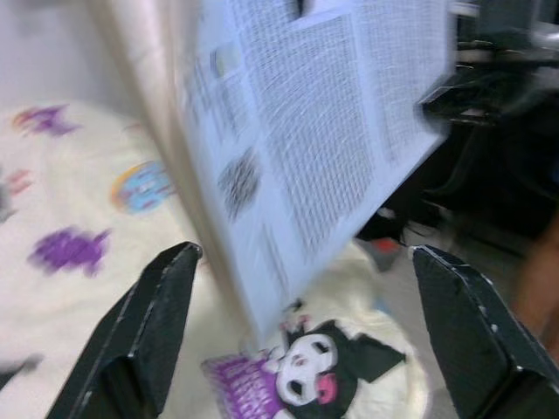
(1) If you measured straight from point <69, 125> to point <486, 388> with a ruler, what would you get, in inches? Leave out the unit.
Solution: 39.6
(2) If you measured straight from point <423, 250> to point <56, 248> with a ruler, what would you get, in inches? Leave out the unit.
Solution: 24.7
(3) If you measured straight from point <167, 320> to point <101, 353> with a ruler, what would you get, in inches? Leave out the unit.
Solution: 0.7
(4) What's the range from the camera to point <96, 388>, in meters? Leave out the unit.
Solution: 0.062
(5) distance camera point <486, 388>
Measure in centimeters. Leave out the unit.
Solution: 7.2
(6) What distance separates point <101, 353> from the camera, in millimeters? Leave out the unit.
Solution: 67
